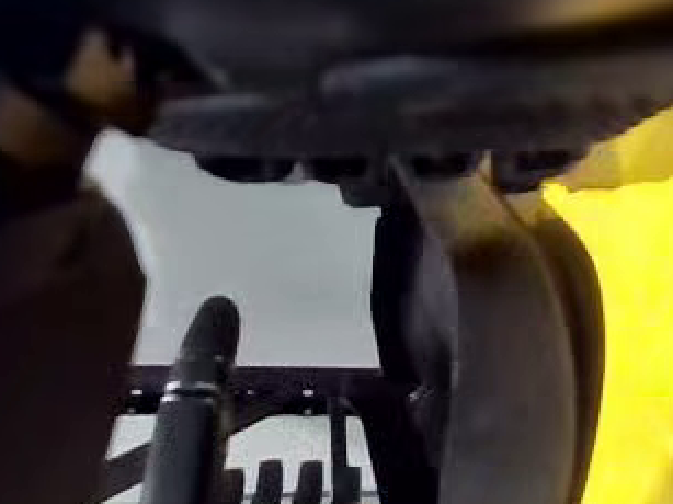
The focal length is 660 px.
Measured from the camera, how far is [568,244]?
0.534 feet

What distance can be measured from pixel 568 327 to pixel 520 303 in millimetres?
12

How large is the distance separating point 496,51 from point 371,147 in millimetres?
16

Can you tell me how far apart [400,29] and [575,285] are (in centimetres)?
11.9

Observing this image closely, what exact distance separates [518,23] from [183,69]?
0.95 inches

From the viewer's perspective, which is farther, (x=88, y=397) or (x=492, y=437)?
(x=492, y=437)

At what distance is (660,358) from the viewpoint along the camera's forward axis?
142 millimetres

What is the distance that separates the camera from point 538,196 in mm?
160

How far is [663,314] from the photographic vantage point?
0.488 ft

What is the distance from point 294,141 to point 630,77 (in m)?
0.029

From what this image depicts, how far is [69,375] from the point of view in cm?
5.1

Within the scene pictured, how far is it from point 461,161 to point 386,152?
87 millimetres

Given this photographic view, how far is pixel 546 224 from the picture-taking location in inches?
6.39

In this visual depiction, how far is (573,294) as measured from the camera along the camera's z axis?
6.02 inches

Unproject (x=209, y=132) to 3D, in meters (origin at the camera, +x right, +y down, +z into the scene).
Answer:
(-0.011, -0.010, 0.059)

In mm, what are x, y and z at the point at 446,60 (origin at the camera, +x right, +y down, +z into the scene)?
(8, -14, 50)

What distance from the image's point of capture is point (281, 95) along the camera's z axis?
53 mm

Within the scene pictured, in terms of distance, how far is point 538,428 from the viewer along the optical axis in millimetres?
164

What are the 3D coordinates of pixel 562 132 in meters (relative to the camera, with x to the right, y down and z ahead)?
(0.021, -0.011, 0.062)

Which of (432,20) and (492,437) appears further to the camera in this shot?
(492,437)
